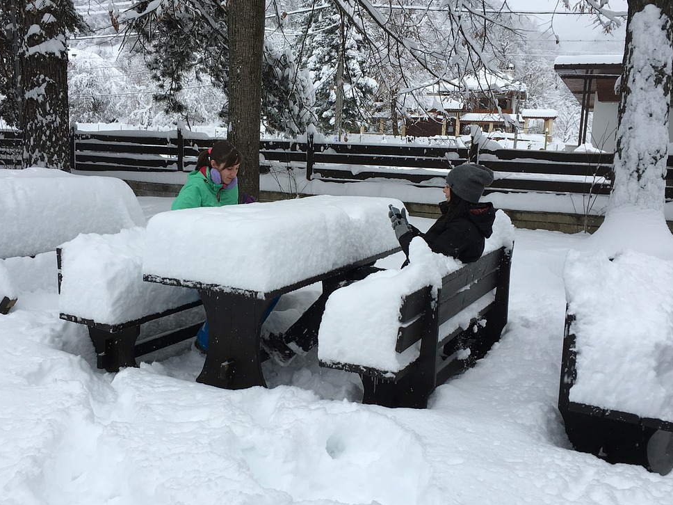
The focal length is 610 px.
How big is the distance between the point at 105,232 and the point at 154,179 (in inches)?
384

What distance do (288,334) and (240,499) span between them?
2059 mm

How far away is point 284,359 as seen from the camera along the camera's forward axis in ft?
13.9

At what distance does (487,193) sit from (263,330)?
7.81 meters

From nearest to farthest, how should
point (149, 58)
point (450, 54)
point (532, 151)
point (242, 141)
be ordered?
point (242, 141)
point (450, 54)
point (532, 151)
point (149, 58)

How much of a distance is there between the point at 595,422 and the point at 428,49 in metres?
8.26

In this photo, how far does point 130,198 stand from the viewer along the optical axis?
5.23 meters

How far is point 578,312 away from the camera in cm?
272

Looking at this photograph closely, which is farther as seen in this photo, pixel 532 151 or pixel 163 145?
pixel 163 145

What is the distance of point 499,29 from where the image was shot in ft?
31.9

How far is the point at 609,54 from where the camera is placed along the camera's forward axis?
16.5 metres

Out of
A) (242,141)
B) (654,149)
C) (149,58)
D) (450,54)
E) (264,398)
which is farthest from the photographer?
(149,58)

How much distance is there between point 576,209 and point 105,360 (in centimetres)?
890

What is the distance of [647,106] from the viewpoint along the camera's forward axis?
728 cm

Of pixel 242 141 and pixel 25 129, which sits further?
pixel 25 129

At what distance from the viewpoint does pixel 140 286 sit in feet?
11.4

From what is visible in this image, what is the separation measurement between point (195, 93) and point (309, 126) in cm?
3232

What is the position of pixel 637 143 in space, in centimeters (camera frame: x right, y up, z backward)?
(351, 127, -730)

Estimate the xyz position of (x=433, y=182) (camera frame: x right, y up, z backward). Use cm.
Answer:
(186, 135, -1183)

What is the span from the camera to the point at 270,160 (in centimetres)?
1336

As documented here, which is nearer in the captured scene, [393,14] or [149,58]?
[393,14]

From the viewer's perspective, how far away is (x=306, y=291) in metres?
5.13

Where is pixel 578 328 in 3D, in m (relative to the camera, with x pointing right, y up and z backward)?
(1.05, -0.33, -2.70)
